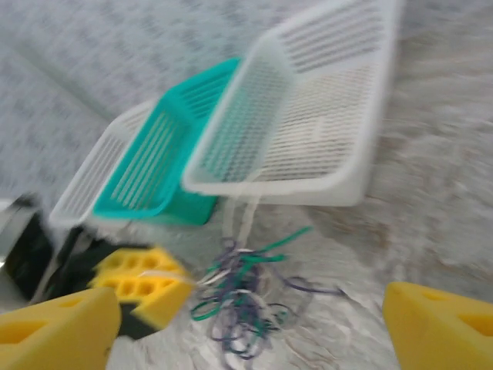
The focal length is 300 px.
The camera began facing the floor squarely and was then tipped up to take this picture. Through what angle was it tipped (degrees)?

53

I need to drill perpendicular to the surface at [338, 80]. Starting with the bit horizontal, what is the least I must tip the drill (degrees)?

89

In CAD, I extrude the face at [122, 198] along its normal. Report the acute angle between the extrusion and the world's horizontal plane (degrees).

10

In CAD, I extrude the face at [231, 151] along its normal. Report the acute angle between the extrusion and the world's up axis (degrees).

75

